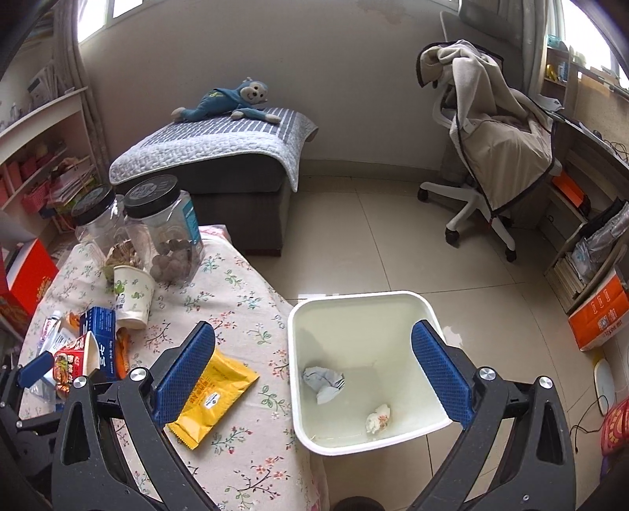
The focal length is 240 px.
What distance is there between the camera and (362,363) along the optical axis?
507 millimetres

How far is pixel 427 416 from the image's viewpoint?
0.298 metres

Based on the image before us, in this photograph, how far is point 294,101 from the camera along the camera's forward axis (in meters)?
0.940

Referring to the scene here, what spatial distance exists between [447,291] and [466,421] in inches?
30.26

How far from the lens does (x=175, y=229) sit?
0.311 m

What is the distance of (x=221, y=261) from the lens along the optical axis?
40.3cm

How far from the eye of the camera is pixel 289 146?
610 mm

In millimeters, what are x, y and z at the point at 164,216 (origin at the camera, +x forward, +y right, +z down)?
(283, -206, -56)

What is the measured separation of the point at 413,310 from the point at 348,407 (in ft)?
0.890

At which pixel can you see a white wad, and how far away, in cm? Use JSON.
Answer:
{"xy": [379, 418], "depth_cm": 41.4}

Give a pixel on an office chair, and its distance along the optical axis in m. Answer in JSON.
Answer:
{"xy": [473, 195], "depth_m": 0.913}

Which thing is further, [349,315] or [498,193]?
[498,193]

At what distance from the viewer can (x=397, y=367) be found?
431 mm

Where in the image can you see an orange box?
(599, 314)

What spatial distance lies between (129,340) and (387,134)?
50.02 inches

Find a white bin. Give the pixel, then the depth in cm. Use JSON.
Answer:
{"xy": [401, 302], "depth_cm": 37.3}

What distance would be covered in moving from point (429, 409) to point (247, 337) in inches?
12.06

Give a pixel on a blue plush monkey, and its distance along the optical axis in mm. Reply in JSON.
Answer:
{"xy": [232, 100], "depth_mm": 693}

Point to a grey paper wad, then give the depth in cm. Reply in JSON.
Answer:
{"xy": [324, 383], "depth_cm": 46.7}

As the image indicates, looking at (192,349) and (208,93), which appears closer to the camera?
(192,349)

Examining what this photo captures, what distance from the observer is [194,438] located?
0.616 feet

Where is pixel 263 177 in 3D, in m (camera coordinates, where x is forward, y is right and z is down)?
(0.557, -0.123, -0.193)

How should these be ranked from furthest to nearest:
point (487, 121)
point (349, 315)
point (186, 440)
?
1. point (487, 121)
2. point (349, 315)
3. point (186, 440)
